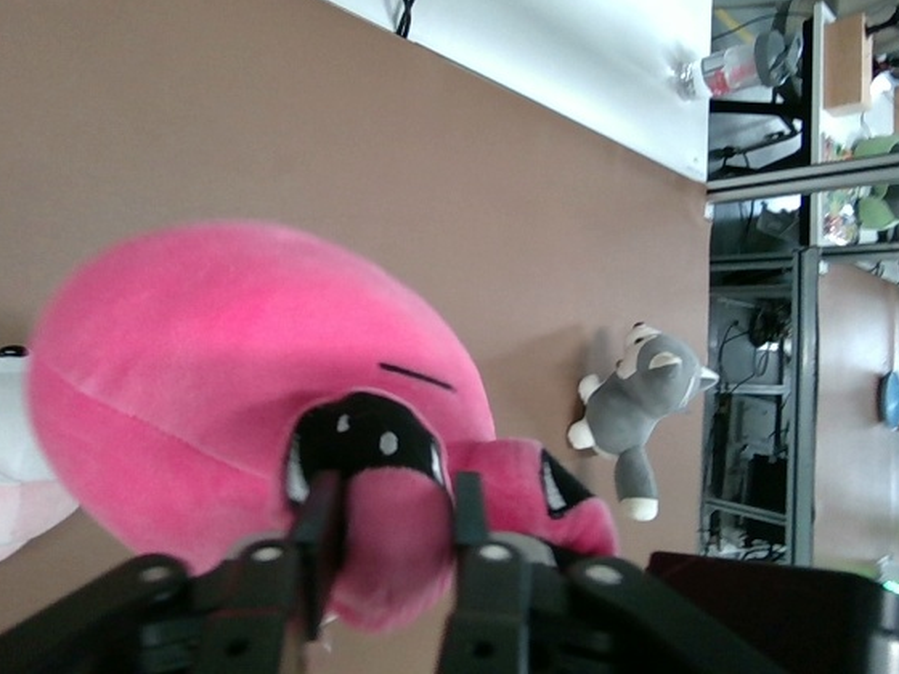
Q: How much reach is still needed along the approach axis to get level with the pink toy at pixel [219, 361]? Reply in plain English.
A: 0.025 m.
Q: To aim the TCP right at the pink toy at pixel [219, 361], is that up or down in the image? Reply in plain English.
A: Up, in its own frame.
Q: how much to nudge the hand left or right for the pink toy at pixel [219, 361]
Reply in plain English.
A: Probably 0.055 m left.
